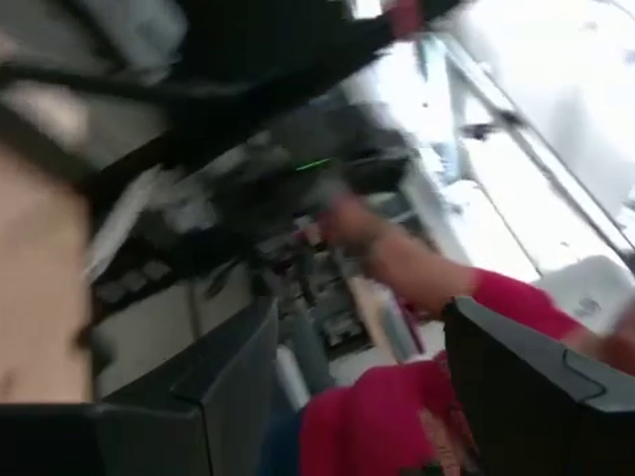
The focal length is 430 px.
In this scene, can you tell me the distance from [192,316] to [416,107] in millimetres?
2996

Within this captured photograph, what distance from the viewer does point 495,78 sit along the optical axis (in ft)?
11.689

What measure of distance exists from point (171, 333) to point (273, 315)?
7.507 ft

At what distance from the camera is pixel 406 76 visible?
4.138m

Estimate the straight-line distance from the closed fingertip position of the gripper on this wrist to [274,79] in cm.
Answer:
44.5

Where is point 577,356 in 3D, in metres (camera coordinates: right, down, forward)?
(0.044, 0.020, 0.073)

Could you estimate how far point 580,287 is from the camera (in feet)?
7.653

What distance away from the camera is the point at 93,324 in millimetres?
463

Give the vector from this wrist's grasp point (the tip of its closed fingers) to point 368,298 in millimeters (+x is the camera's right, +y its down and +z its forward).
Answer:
(192, 219, 1592)

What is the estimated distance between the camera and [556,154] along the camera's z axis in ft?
11.239

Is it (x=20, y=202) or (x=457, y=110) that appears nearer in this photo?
(x=20, y=202)

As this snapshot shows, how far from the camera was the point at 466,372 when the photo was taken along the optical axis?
3.55 inches

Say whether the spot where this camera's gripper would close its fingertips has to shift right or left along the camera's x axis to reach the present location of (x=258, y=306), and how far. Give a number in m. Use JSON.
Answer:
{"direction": "left", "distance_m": 0.023}

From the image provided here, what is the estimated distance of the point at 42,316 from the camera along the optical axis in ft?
1.330

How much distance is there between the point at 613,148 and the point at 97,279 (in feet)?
11.814

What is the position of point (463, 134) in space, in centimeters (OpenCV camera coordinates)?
(142.4, -101.2, 417.6)

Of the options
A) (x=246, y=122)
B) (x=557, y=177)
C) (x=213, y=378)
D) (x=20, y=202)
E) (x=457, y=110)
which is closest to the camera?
(x=213, y=378)

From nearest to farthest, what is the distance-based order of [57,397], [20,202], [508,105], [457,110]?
[57,397] → [20,202] → [508,105] → [457,110]

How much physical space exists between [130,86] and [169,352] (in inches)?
75.73

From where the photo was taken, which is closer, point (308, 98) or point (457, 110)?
point (308, 98)

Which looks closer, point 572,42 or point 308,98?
point 308,98

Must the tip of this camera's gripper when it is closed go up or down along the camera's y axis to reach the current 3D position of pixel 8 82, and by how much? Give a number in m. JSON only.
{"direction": "up", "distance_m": 0.185}

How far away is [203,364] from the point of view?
68 mm

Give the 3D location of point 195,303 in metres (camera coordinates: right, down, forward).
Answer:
(-0.748, 0.400, 2.614)

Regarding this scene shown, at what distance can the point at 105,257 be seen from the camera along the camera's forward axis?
1.667 feet

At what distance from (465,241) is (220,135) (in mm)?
3914

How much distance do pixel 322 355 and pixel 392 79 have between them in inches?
122.93
